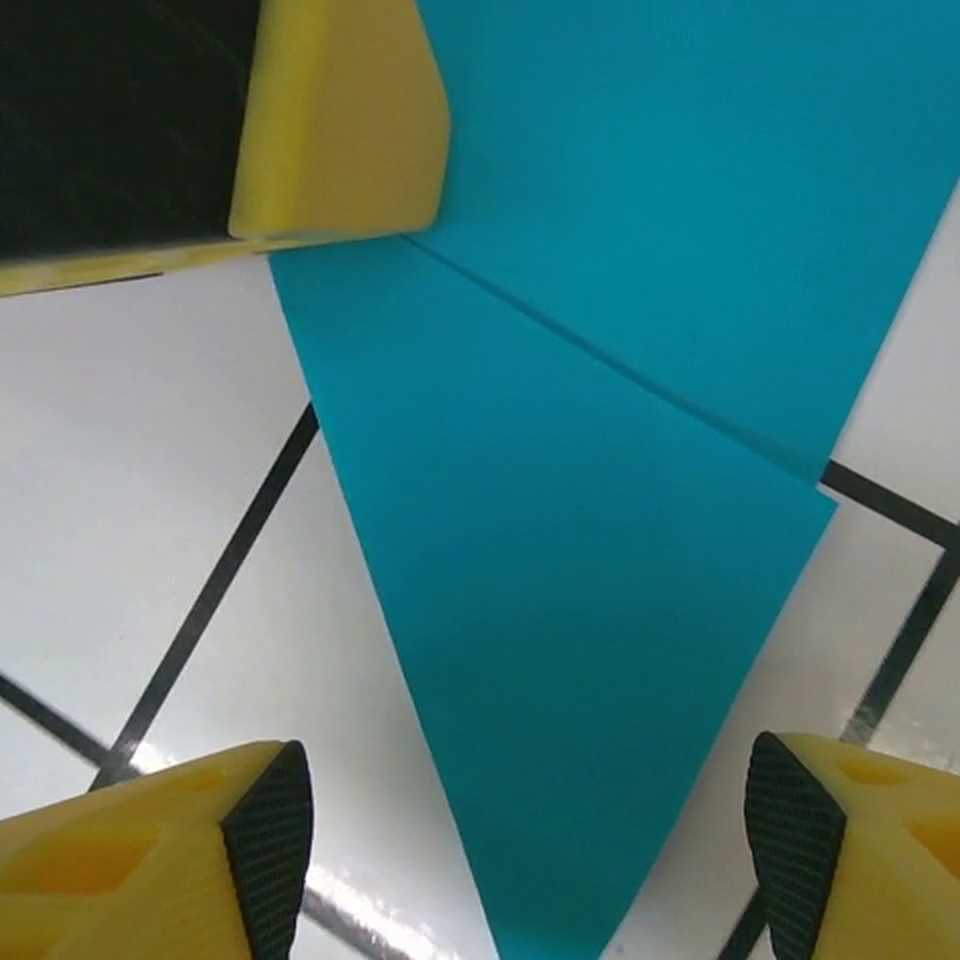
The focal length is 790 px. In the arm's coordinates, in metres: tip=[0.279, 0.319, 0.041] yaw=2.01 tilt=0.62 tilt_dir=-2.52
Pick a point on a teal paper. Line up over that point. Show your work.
Teal paper: pixel (585, 559)
Going straight down, the gripper lands at: (553, 737)
Gap right in the image ≈ 0.005 m
Gap up in the image ≈ 0.027 m
Image right, in the arm's axes = (cos(yaw), sin(yaw)) = (cos(2.01), sin(2.01)) = (-0.425, 0.905)
Image up, in the arm's axes = (-sin(yaw), cos(yaw)) = (-0.905, -0.425)
Move = gap right · image right + gap up · image up = 0.005 · (-0.425, 0.905) + 0.027 · (-0.905, -0.425) = (-0.027, -0.007) m
Goal = tip + move = (0.279, 0.319) + (-0.027, -0.007) = (0.252, 0.312) m
Length of the move = √((-0.027)² + (-0.007)²) = 0.028 m
Already lined up (within 0.02 m)? 0.028 ≥ 0.02, so no
